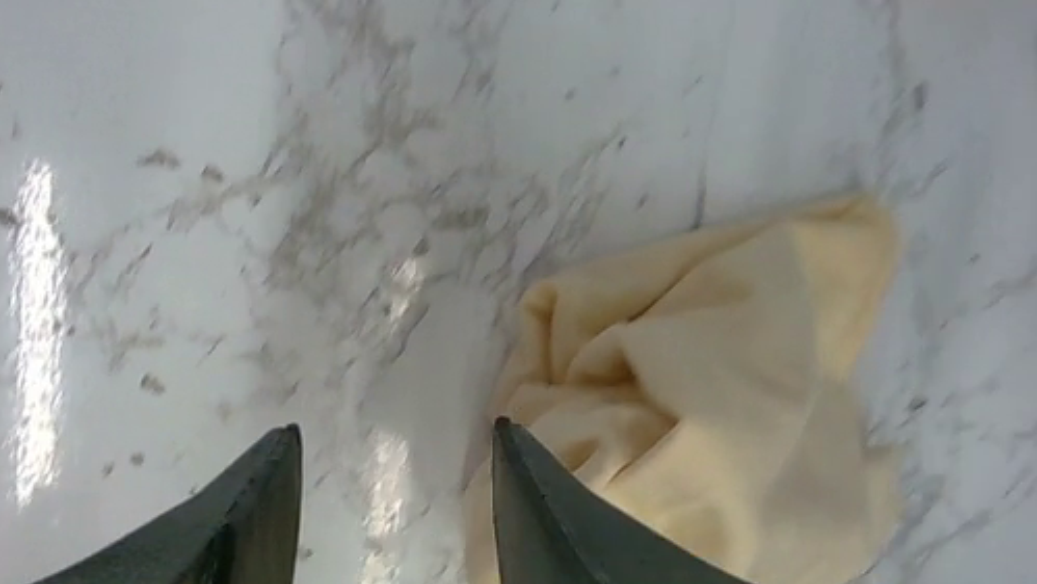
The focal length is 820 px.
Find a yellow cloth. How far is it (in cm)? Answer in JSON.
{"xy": [678, 366], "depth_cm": 26.5}
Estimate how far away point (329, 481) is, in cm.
36.8
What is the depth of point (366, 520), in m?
0.378
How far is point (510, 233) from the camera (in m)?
0.360
